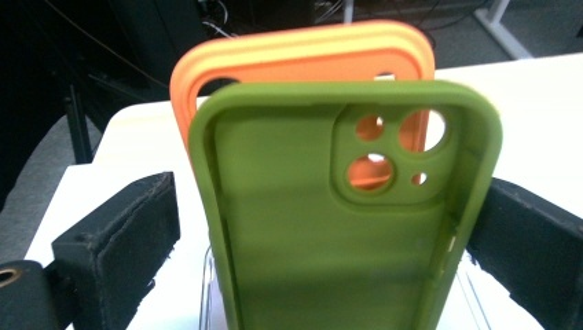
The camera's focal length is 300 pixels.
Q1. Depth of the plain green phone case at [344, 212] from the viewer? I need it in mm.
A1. 93

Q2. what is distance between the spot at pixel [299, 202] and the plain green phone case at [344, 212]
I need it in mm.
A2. 15

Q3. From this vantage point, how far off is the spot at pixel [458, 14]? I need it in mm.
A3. 1613

